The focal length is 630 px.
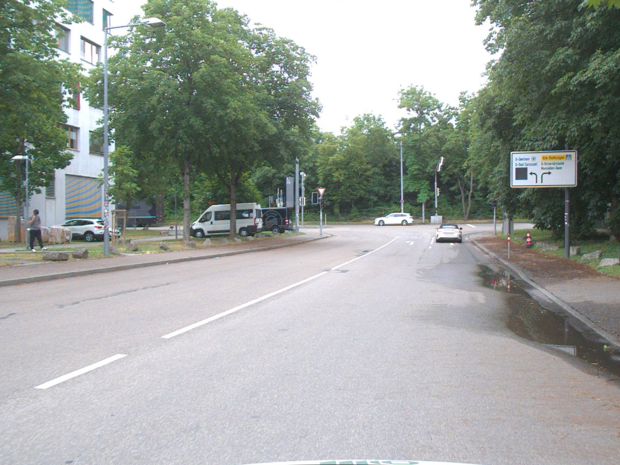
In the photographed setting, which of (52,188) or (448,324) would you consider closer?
(448,324)

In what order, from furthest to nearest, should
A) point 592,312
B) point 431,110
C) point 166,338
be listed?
1. point 431,110
2. point 592,312
3. point 166,338

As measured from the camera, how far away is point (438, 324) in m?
9.97

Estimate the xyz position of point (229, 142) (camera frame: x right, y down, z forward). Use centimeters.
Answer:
(-467, -503, 3680)

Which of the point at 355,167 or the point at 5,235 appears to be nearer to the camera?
the point at 5,235

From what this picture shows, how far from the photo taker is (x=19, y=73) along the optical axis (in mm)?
21079

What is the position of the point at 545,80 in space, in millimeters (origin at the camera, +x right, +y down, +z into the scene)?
(7128, -4395, 18622)

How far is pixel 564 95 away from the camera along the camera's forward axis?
17633mm

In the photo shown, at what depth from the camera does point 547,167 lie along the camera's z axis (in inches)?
926

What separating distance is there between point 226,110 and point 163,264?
42.2ft

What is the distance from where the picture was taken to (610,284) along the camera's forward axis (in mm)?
14873

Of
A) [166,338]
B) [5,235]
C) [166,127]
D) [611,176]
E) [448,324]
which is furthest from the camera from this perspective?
[5,235]

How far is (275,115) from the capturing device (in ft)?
137

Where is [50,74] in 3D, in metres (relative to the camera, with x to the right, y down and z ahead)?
(-7.89, -4.59, 19.35)

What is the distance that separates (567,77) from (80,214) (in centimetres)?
4467

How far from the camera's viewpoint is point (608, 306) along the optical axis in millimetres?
11637

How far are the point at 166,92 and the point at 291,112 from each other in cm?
1248

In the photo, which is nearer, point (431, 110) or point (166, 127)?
point (166, 127)

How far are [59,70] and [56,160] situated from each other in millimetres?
21699

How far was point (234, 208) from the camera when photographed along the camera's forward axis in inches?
1681

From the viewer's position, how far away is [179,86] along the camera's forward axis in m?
30.7

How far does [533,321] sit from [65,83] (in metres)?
22.3

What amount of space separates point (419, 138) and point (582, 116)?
61278 millimetres
